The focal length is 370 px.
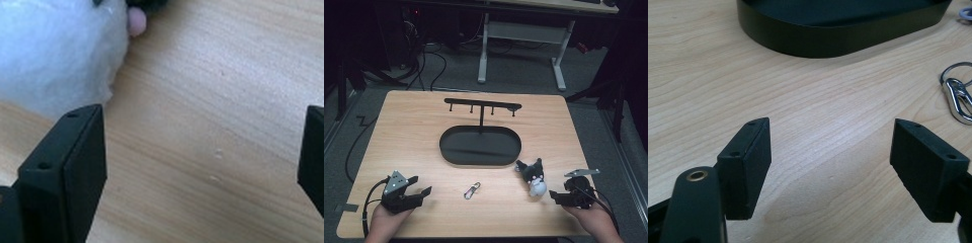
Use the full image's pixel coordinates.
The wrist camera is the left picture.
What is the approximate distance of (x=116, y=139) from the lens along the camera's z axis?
0.14m

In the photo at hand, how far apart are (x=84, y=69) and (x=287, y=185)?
0.270 ft

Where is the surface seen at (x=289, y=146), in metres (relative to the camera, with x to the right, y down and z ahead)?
(0.048, 0.009, 0.135)

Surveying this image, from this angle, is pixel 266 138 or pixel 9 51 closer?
pixel 9 51

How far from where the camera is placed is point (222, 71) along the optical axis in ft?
0.47

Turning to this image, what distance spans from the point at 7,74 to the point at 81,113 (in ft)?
0.07

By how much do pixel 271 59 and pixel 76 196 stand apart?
0.329 feet

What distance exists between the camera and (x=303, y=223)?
128 millimetres

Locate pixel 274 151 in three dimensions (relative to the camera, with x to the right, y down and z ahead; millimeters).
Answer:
(42, 11, 134)

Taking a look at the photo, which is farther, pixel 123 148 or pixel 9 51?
pixel 123 148

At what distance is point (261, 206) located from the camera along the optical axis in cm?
13.0

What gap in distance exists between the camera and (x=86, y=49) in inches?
3.97

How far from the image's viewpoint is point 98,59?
10.5cm

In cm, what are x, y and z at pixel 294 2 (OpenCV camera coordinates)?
(5.5, -4.9, 14.8)

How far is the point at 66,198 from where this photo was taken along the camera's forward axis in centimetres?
6.9

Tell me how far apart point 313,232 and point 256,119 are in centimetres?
4.5

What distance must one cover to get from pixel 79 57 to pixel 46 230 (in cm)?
4.9

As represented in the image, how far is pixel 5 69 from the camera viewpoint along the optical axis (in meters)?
0.10

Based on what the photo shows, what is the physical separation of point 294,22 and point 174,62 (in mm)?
52

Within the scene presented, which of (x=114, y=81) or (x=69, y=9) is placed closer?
(x=69, y=9)

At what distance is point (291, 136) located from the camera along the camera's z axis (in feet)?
0.44
